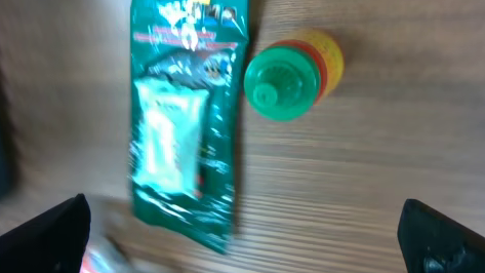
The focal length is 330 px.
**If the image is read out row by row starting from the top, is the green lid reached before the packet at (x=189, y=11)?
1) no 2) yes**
1)

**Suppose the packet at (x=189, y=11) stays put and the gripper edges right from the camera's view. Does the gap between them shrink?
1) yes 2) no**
2)

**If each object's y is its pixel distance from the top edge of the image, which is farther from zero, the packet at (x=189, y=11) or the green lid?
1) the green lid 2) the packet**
1)

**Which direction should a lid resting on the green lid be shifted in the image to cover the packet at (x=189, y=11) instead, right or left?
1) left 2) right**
1)

